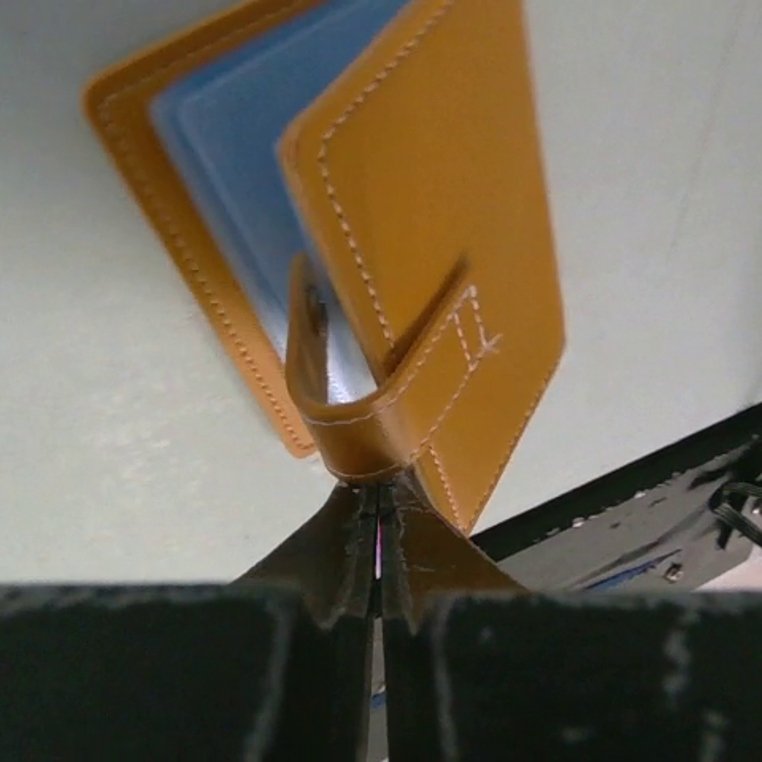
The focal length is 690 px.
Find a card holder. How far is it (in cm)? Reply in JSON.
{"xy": [319, 127], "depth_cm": 8.5}
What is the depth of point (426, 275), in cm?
11.1
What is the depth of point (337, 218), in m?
0.090
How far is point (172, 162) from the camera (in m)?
0.122
